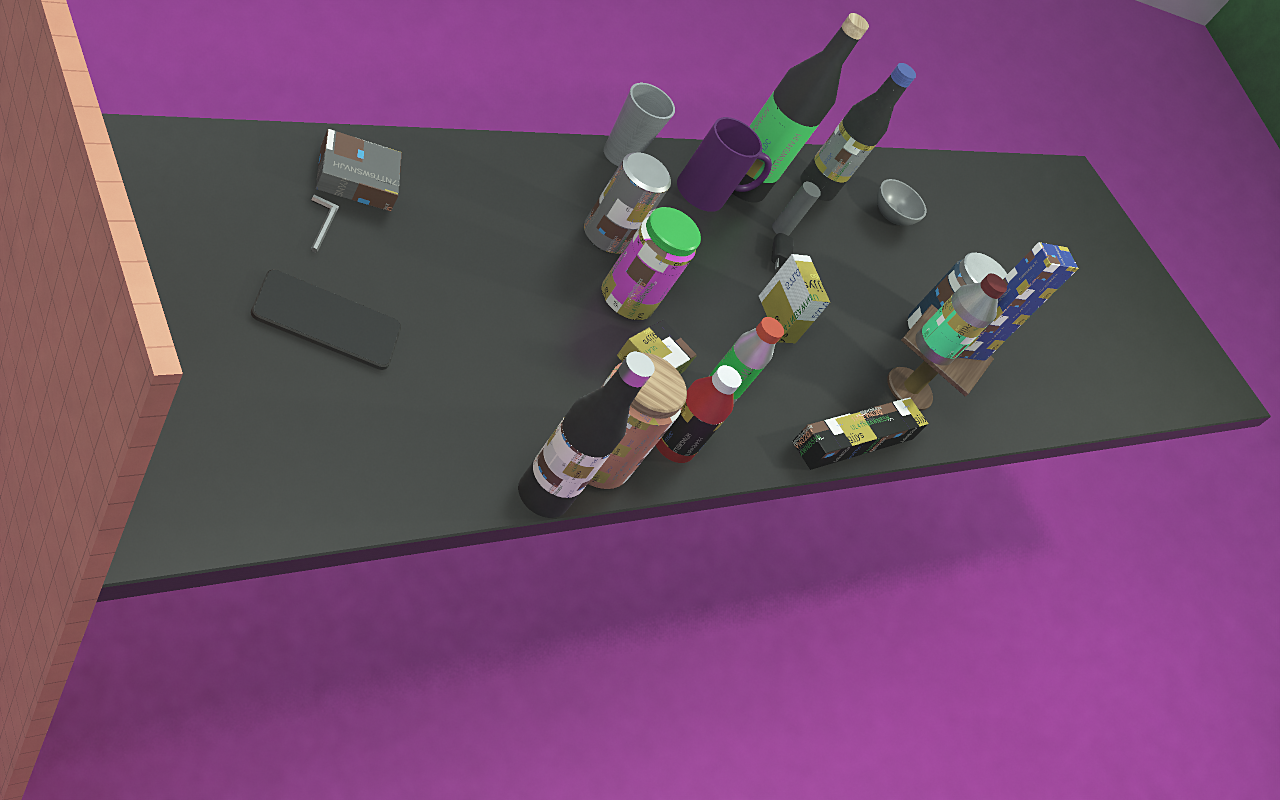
how far away is the box at pixel [859, 433] from the bottle at pixel [752, 352]
~0.6 feet

Between the bowl at pixel [900, 203] and the spot at pixel [687, 150], what's the distance?
~1.2 feet

i need the depth for the box at pixel [859, 433]
~5.8 feet

Find the distance between the bowl at pixel [900, 203] and the camera.
~7.1 feet

